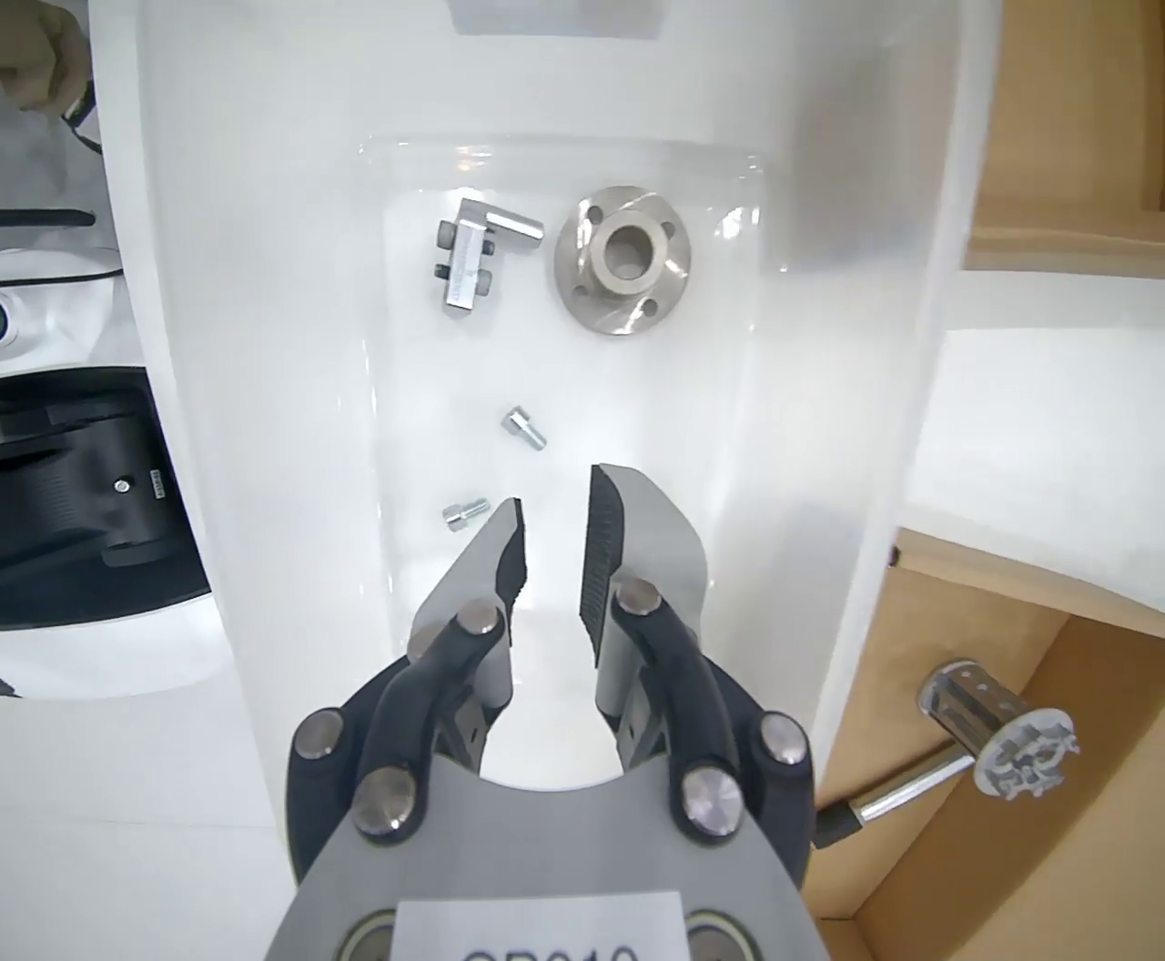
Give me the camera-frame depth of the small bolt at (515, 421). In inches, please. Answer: ~8.2 inches
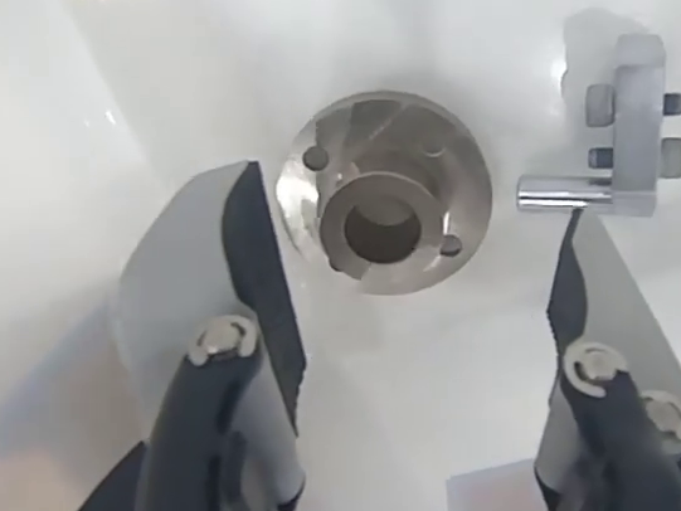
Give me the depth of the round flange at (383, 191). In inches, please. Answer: ~5.9 inches
